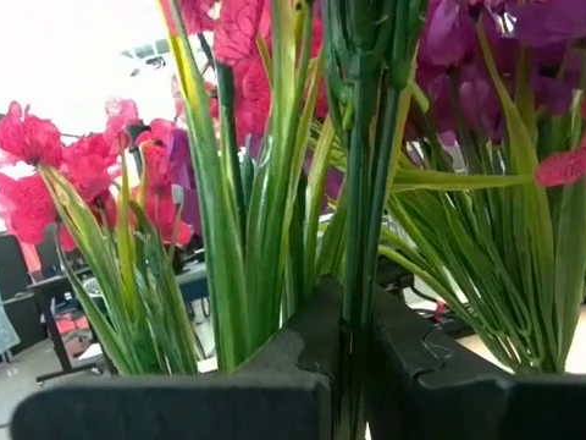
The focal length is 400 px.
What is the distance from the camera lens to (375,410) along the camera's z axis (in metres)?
0.078

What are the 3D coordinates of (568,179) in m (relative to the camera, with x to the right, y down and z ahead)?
(0.100, -0.015, 0.139)

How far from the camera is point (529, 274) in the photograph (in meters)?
0.158

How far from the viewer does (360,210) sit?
81 millimetres

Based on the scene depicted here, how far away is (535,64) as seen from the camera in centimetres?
13.1

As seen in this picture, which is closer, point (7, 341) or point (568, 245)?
point (568, 245)

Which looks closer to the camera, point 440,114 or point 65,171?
point 440,114

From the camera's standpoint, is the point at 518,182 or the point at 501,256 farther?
the point at 501,256

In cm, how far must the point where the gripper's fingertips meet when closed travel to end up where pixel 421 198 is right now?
7.5

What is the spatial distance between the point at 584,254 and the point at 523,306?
3.2cm

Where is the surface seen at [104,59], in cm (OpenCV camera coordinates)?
(-165.6, -141.2, 354.7)

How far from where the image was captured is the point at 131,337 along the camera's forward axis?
162mm

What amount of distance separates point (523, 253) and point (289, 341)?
129 mm

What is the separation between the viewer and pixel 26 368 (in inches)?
177.50

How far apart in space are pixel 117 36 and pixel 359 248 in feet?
13.519

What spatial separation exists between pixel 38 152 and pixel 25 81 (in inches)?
149.14

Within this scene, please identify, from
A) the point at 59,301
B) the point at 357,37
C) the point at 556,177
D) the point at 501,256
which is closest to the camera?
the point at 357,37

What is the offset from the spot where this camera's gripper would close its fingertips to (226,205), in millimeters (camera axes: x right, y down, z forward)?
(-33, -24, 2)

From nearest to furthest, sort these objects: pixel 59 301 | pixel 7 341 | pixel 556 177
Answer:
pixel 556 177, pixel 59 301, pixel 7 341

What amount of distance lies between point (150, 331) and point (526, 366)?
0.165m

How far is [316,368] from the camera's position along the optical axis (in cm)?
6.0

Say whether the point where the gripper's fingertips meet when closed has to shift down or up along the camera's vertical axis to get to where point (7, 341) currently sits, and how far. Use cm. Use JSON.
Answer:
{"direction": "down", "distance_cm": 146.4}

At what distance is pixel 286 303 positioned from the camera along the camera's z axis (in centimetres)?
10.9

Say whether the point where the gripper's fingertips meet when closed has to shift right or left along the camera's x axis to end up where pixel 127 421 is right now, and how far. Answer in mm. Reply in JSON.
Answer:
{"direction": "left", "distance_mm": 30}

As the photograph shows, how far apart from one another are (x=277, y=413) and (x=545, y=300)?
165 millimetres

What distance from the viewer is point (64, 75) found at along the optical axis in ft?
11.109

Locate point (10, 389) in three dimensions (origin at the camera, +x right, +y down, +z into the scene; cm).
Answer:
(-274.2, 164.4, 391.8)
